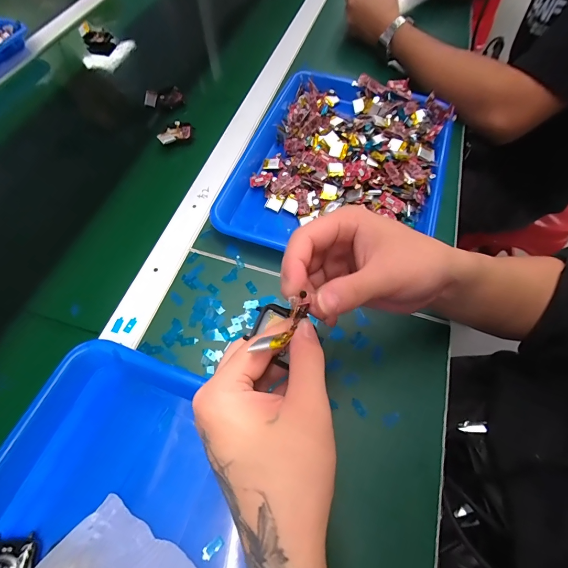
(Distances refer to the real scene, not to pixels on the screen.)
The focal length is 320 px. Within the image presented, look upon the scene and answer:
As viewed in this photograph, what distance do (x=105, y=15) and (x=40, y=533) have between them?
106.0 centimetres

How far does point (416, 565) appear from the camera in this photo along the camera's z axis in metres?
0.249

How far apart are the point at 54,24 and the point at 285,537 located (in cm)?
86.6

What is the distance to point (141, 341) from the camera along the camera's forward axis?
1.064 feet

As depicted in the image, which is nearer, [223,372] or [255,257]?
[223,372]

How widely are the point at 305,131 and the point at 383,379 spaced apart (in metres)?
0.318

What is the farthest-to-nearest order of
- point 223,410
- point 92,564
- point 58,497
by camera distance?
point 58,497 > point 92,564 > point 223,410

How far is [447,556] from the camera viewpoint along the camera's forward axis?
311 millimetres

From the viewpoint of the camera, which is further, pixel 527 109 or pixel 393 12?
pixel 393 12

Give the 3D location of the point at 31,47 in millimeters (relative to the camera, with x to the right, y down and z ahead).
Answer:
(-455, -427, 584)

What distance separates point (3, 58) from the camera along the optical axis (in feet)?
1.757

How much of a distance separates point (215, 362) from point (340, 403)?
0.126 m

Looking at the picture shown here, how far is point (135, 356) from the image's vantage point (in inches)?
11.47

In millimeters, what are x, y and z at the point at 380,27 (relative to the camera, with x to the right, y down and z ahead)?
(168, -447, 564)

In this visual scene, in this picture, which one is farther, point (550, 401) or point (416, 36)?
point (416, 36)

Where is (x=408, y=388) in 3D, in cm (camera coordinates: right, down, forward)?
(12.1, 10.1, 31.5)

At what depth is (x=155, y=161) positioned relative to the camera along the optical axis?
2.073ft

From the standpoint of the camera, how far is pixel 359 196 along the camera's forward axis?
385mm

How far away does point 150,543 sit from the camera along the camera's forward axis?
0.722 ft

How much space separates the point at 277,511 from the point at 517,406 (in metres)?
0.297

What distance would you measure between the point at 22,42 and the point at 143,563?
2.532 feet

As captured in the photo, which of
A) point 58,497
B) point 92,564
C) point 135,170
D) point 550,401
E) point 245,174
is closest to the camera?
point 92,564

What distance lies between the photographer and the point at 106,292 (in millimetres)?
668
